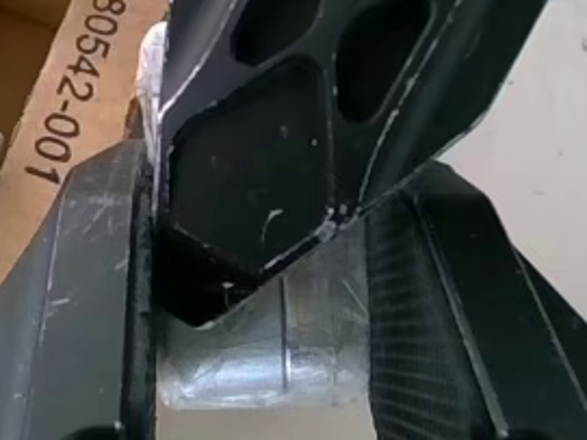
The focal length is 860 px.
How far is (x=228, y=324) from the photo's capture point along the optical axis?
87 mm

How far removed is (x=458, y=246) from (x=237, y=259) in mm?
18

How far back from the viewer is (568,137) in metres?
0.222

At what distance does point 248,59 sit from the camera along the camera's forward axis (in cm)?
6.6

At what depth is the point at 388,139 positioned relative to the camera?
0.214 ft

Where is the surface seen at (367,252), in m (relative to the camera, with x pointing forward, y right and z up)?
(0.091, 0.007, -0.003)

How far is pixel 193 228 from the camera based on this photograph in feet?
0.238

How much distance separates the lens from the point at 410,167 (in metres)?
0.067

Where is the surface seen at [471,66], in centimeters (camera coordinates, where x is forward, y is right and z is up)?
(6.5, 1.3, 1.2)

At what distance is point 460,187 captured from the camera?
83 mm

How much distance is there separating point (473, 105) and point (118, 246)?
0.101 feet

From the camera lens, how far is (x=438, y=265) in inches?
2.86

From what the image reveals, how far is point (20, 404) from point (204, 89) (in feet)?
0.090

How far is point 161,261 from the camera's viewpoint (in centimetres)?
7.6

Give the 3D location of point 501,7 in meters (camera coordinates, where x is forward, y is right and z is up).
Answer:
(0.064, 0.015, 0.016)
